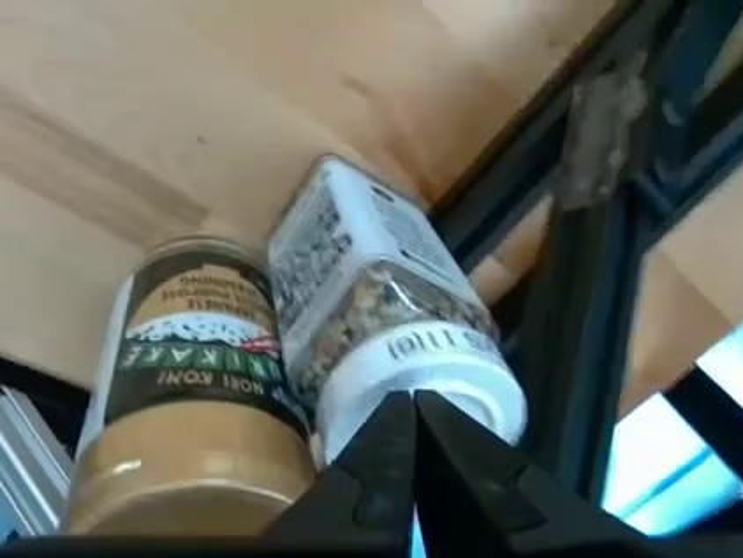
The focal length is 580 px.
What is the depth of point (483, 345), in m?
0.130
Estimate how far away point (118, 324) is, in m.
0.173
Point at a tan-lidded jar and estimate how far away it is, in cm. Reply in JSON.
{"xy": [196, 465], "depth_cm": 12.5}
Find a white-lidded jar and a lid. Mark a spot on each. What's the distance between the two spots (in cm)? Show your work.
White-lidded jar: pixel (388, 326), depth ≈ 12.7 cm
Lid: pixel (439, 358), depth ≈ 12.0 cm
Difference across the image ≈ 1.2 cm
Depth difference = 12.7 - 12.0 = 0.7 cm
Distance = √(difference across the image² + depth difference²) = √(1.2² + 0.7²) = 1.4 cm
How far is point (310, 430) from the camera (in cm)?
15.3
